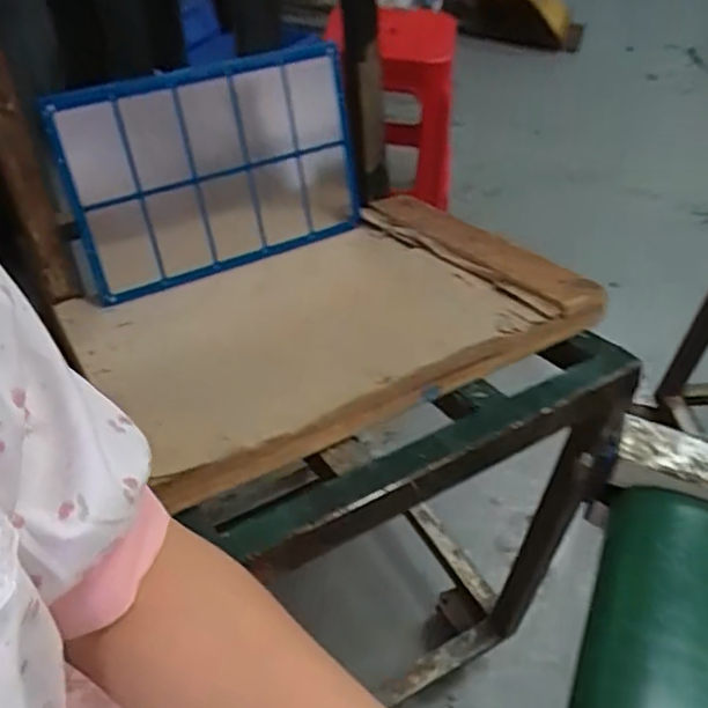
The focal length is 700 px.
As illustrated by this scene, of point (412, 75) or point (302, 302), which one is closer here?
point (302, 302)

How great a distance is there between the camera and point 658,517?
43.2 centimetres

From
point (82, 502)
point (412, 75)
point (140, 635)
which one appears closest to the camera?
point (82, 502)

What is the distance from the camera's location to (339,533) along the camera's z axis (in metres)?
0.47

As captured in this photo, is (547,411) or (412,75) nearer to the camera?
(547,411)

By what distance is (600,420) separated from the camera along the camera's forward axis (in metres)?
0.54

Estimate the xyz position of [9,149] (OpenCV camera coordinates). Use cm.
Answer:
(-29.0, -17.2, 59.3)

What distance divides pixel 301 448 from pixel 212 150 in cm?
31.8

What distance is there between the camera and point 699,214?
69.56 inches

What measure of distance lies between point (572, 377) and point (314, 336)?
21.9cm

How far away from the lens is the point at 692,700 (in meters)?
0.36

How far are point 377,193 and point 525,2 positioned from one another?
1.46 meters

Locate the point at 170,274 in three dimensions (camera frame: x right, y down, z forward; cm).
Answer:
(-17.8, -7.7, 68.5)

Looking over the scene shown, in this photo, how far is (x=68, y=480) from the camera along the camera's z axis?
0.28 meters

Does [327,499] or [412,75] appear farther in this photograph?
[412,75]

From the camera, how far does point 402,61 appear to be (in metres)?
1.23

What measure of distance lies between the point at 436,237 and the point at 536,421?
25.0 cm

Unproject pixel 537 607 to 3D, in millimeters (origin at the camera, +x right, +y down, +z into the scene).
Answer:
(269, 372, 1033)

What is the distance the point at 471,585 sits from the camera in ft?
3.16

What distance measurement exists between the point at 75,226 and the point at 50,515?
0.42 meters

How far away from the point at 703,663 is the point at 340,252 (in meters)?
0.49

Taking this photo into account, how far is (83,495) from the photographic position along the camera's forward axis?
273 mm

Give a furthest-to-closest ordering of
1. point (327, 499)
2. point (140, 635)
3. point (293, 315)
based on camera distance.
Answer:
point (293, 315), point (327, 499), point (140, 635)
